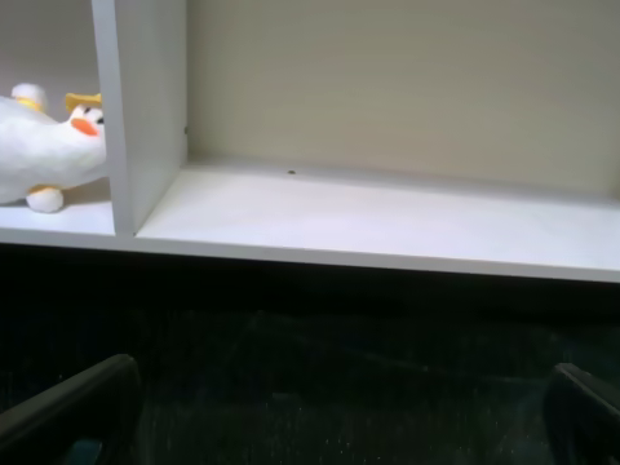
The distance from the fingertips to the white plush duck is 30.9 cm.
